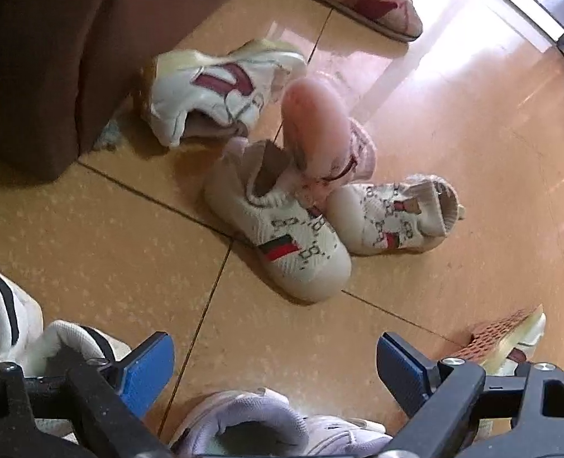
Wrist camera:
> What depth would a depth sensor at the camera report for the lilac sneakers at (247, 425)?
approx. 19.4 centimetres
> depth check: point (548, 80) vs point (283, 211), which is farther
point (548, 80)
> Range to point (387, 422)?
approx. 29.3 centimetres
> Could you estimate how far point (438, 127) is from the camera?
approx. 53.8 centimetres
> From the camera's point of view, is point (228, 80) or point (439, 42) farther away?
point (439, 42)
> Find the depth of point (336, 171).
approx. 27.6 centimetres
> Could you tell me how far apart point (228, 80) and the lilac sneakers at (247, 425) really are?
approx. 24.6 centimetres
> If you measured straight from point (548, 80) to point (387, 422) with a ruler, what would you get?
approx. 128.5 centimetres
